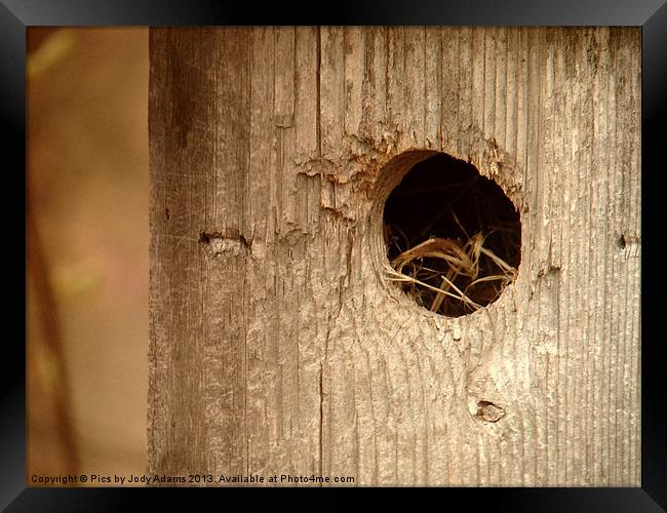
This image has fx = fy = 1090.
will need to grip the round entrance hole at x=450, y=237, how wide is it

Roughly 1.7 inches.

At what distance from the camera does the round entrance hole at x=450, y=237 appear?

Roughly 11.3 inches.

